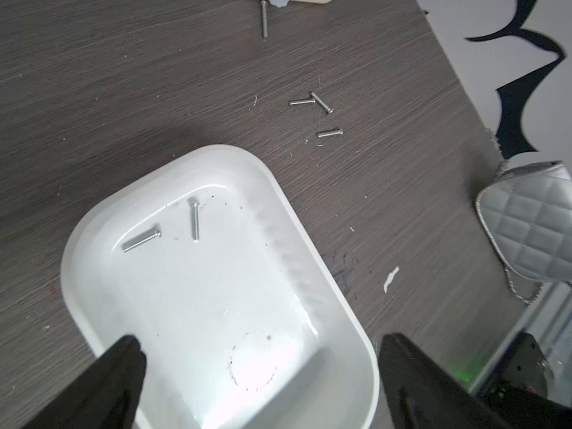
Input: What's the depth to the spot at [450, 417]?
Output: 7.1 centimeters
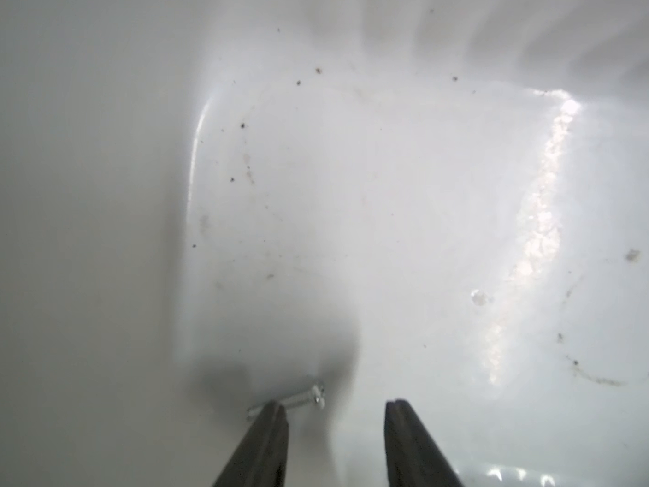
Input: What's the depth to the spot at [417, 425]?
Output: 8.0 centimeters
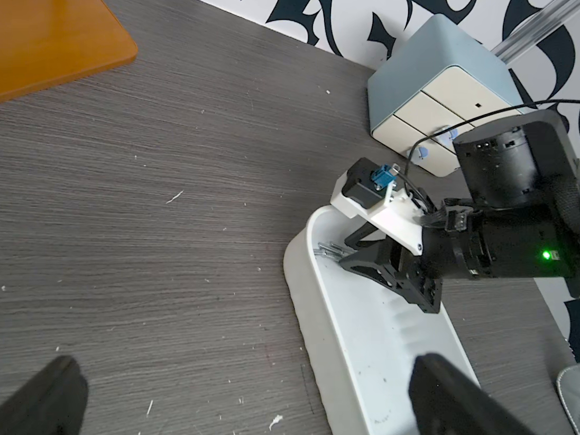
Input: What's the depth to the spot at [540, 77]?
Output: 78.8 centimeters
